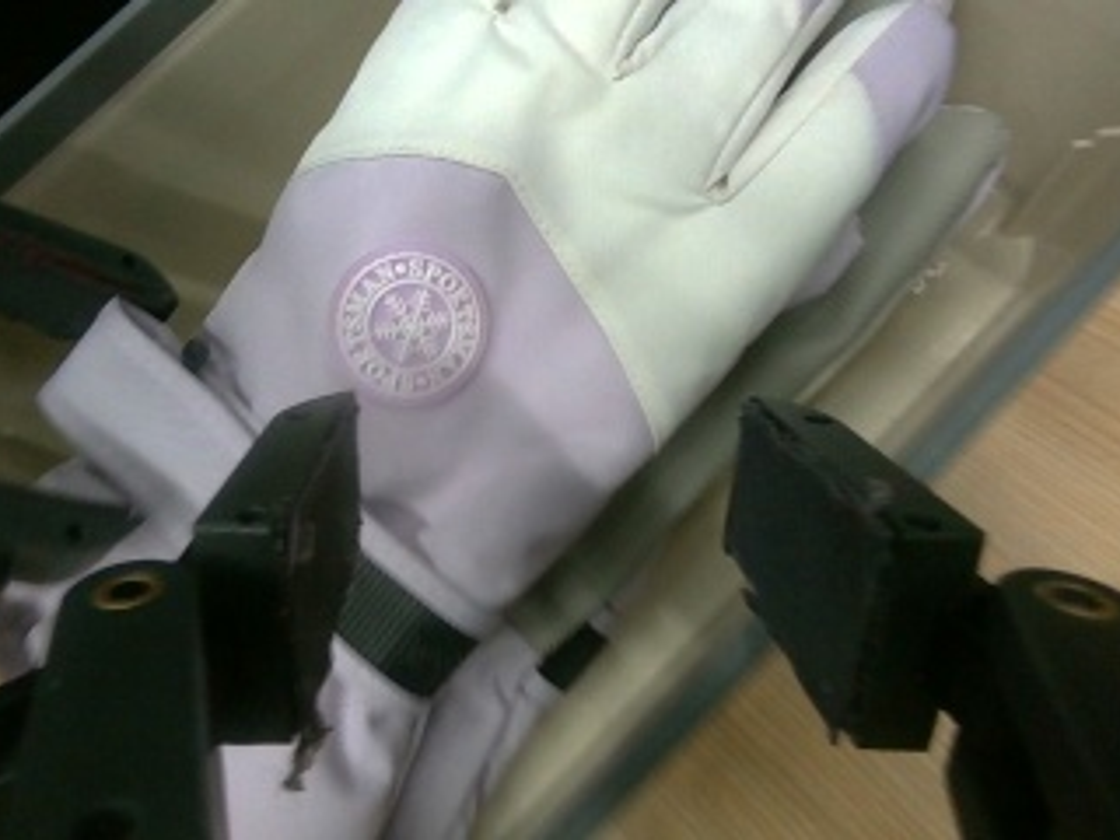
[INFO] width of the round snowflake badge at (411, 327): 1.1 inches
[INFO] the round snowflake badge at (411, 327) distance from viewpoint: 5.7 inches
